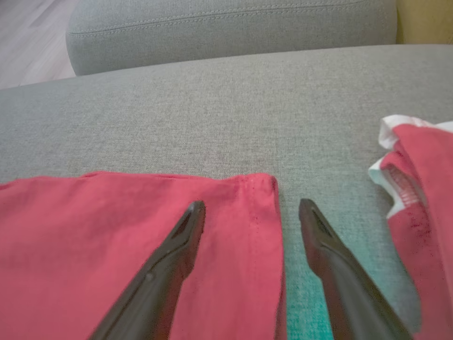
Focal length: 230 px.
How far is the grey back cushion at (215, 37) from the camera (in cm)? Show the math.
Real span ≈ 51.9 cm
Edge pixels: (66, 37), (395, 37)
Apparent span = 395 - 66 = 329 px
Distance = focal length × real span / apparent span = 230 × 51.9 / 329 = 36.3 cm
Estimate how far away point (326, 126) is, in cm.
14.7
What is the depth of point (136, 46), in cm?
35.3
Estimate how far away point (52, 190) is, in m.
0.126
